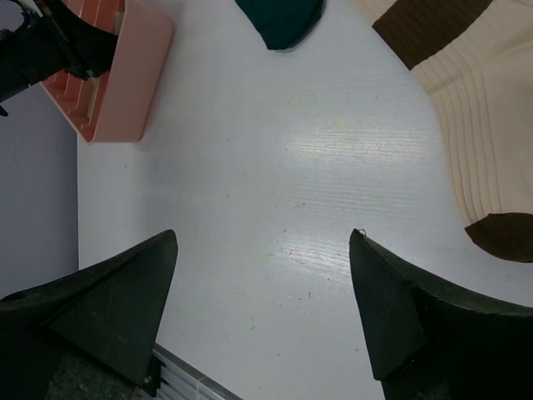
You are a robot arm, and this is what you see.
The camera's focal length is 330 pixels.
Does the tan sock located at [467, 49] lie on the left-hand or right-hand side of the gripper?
Right.
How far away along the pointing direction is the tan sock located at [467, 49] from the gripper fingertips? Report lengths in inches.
Roughly 7.1 in.
